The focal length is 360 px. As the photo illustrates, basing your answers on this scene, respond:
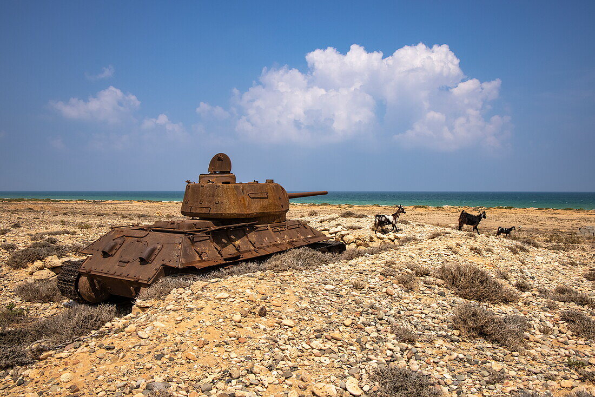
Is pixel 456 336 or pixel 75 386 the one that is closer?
pixel 75 386

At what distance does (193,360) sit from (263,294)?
232 centimetres

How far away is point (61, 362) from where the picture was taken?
17.9 ft

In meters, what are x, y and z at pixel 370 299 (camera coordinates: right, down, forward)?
(1.66, 2.29, 8.06)

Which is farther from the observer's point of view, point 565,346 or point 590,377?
point 565,346

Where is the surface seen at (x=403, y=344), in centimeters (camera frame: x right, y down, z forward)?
(191, 263, 638)

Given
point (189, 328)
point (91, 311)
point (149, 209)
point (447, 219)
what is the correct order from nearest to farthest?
point (189, 328) → point (91, 311) → point (447, 219) → point (149, 209)

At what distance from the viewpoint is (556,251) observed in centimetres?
1479

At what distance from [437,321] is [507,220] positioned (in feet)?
91.5

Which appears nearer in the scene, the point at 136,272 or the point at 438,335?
the point at 438,335

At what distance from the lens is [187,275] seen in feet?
26.9

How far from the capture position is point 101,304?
802cm

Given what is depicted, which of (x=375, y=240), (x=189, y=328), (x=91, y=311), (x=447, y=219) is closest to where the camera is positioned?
(x=189, y=328)

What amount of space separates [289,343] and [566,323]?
612cm

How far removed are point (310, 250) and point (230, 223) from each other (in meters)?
2.64

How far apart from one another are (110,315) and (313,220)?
18250 millimetres

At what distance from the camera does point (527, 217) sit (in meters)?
34.2

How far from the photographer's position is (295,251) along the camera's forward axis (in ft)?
34.5

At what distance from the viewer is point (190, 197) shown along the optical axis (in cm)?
1052

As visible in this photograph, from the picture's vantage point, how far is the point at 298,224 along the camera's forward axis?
489 inches

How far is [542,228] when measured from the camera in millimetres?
24906

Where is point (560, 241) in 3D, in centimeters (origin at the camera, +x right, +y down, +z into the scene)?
(1320, 216, 1781)

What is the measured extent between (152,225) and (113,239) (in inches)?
39.9
